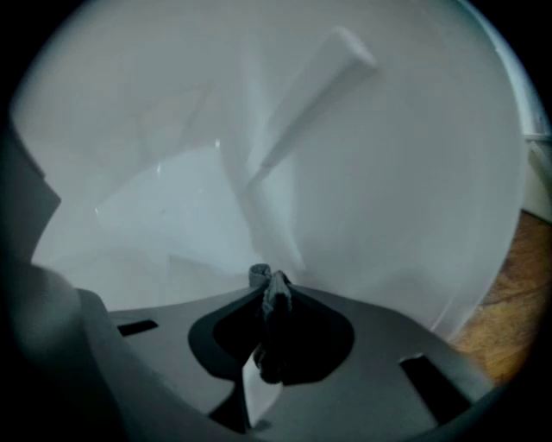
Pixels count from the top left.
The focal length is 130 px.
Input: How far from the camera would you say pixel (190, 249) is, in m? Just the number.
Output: 0.127
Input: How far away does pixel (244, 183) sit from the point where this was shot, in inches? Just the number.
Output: 5.5
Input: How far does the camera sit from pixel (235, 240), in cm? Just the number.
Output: 14.6
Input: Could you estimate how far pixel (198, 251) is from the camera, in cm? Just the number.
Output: 13.1
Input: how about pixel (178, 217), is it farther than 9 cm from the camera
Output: yes
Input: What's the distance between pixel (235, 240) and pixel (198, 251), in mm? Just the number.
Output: 44
